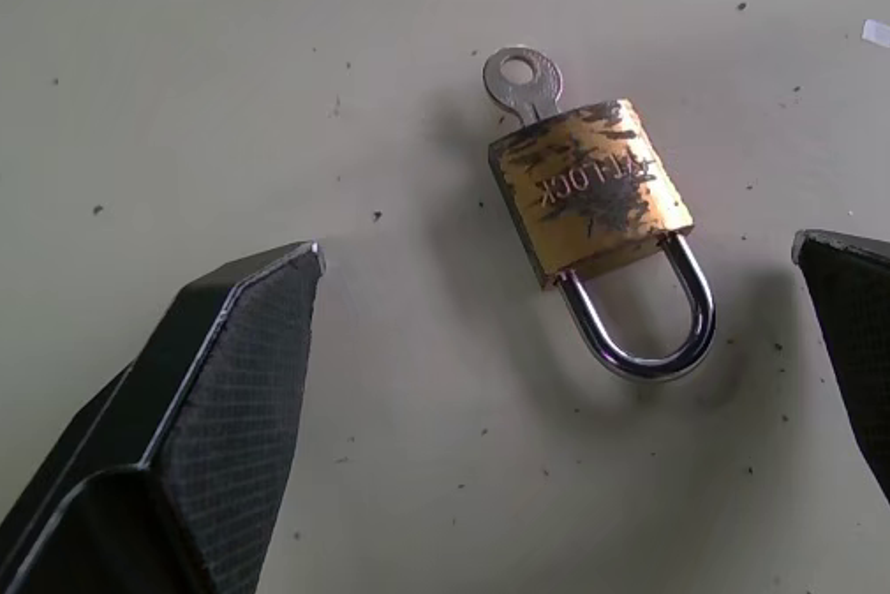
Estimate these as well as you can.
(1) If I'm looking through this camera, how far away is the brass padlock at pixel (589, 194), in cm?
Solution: 9.8 cm.
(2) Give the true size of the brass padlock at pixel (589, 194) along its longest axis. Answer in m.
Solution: 0.059 m.
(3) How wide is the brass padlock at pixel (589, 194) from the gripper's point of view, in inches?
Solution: 0.9 in.
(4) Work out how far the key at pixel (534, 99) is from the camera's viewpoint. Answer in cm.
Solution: 11.2 cm.
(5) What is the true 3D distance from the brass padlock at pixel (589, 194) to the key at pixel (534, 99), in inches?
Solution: 0.9 in.
